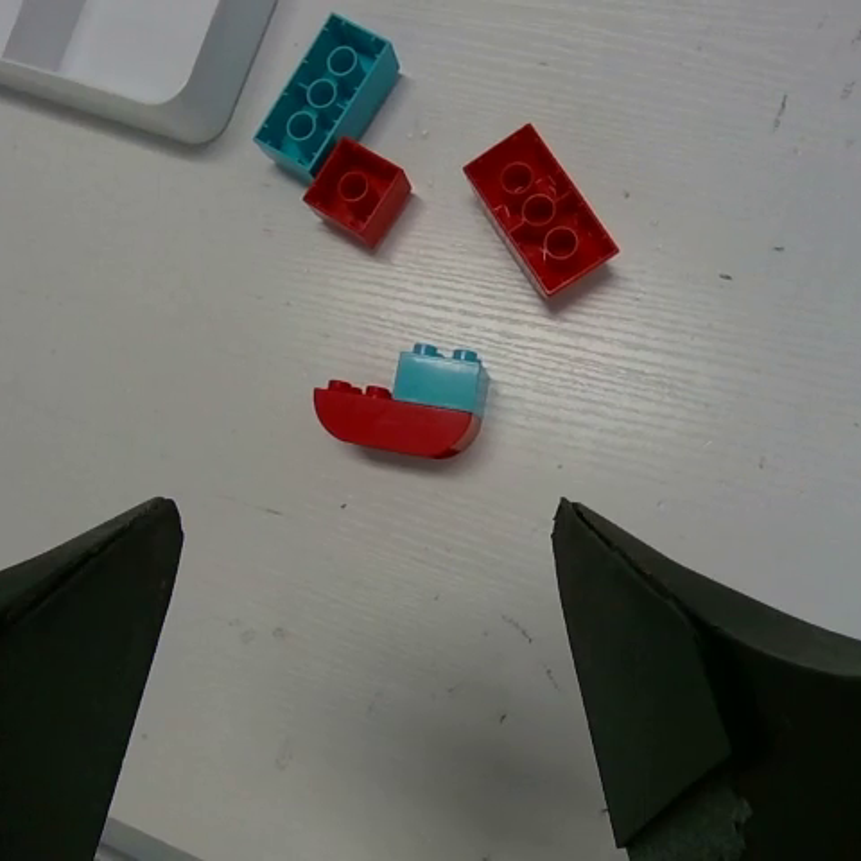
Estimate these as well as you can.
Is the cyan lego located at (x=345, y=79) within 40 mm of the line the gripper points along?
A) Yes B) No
A)
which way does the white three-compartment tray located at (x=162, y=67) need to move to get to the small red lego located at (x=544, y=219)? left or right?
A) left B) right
B)
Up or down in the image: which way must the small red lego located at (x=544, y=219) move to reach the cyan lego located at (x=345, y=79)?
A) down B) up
B)
